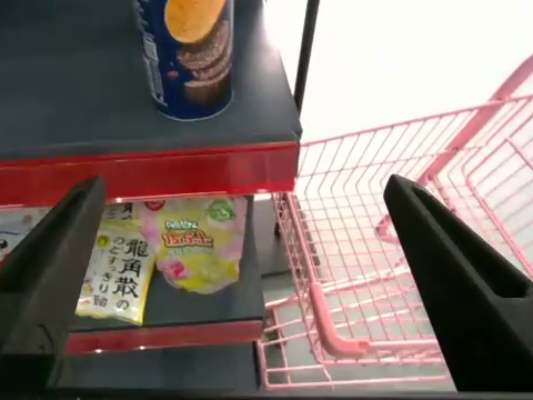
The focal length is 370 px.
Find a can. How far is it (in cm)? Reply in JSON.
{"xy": [185, 26], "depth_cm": 21.6}
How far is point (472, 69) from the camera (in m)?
1.986
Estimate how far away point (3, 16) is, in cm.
41.9
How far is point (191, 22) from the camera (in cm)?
21.5
